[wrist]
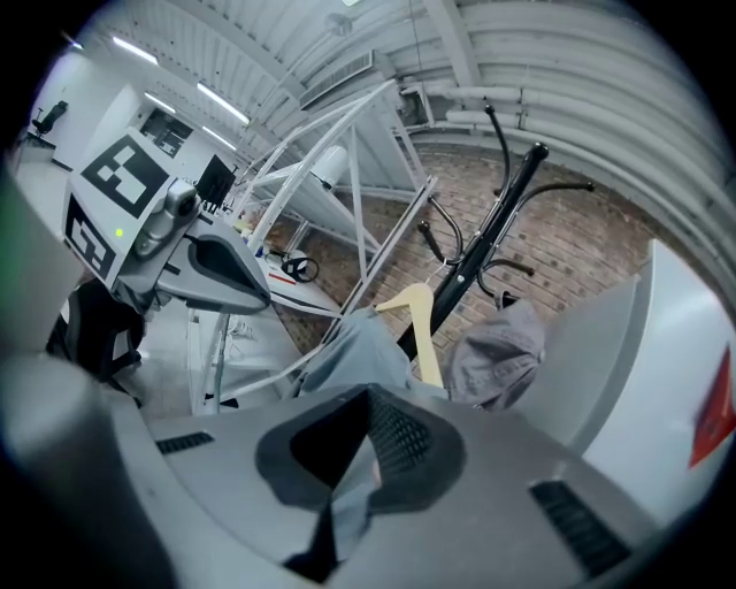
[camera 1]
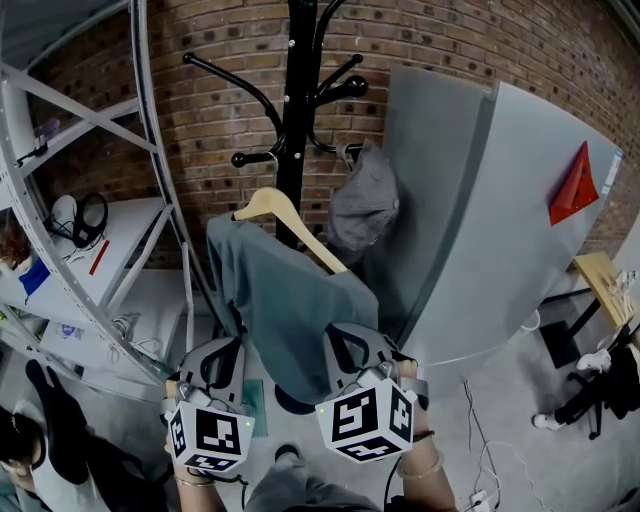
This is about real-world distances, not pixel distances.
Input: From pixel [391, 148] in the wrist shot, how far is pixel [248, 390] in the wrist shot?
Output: roughly 138.7 cm
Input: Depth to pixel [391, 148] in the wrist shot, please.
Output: roughly 69.9 cm
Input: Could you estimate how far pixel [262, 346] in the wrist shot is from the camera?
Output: roughly 87.7 cm
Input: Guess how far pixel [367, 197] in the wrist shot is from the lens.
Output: roughly 128.1 cm
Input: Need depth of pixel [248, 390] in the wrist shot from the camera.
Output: roughly 70.5 cm
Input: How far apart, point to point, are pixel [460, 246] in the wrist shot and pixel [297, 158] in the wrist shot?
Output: roughly 149.0 cm
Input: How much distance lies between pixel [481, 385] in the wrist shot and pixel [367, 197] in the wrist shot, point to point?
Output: roughly 141.5 cm
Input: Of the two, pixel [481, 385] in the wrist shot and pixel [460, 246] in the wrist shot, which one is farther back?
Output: pixel [460, 246] in the wrist shot
